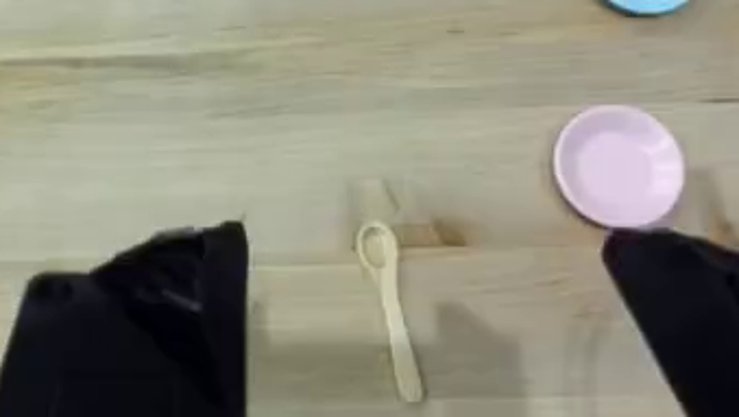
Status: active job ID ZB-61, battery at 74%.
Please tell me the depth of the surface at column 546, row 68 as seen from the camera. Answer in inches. 21.5
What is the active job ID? The active job ID is ZB-61.
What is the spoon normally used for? A spoon is normally used for scooping, stirring or eating food.
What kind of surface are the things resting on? They are on a light wooden surface with visible grain.
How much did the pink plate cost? Can't tell from the photo.
